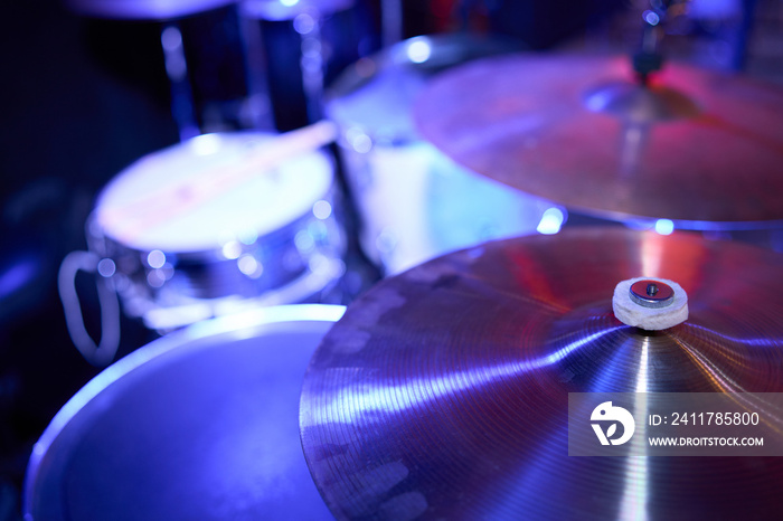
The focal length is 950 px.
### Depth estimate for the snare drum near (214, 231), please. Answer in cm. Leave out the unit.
124.2

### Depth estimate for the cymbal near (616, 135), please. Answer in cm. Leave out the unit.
99.9

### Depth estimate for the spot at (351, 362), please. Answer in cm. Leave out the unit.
80.4

